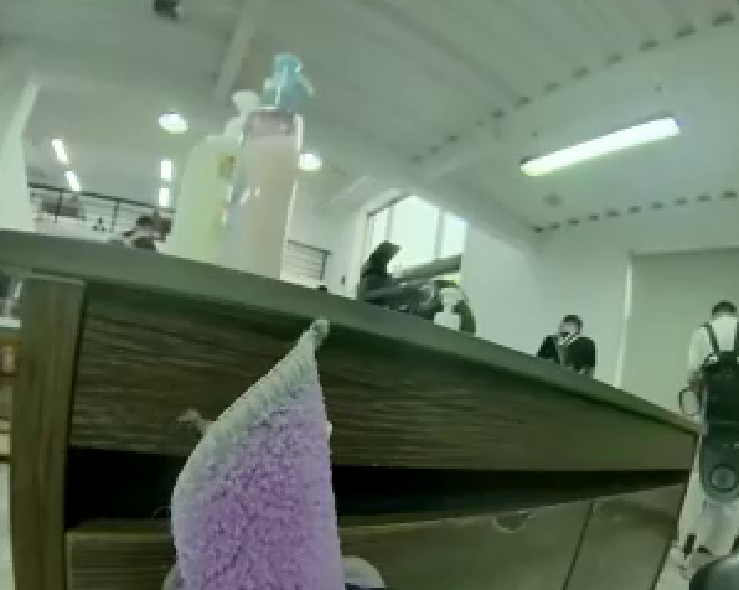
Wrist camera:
Q1. For my depth test, please say which of the surface at (603, 303) and the surface at (499, 524) is the farther object.
A1. The surface at (603, 303)

Q2. Work out whether the surface at (152, 499) or the surface at (559, 489) is the more distant one.
A2. The surface at (559, 489)

Q3. Distance of the surface at (35, 561) from the lens?
A3. 2.8 in

Q4. Distance between the surface at (603, 303) and the surface at (152, 499) please
A4. 184.7 in

Q5. Is it the case that the surface at (564, 192) is closer to the camera than the surface at (1, 412)? Return a boolean.
A5. False

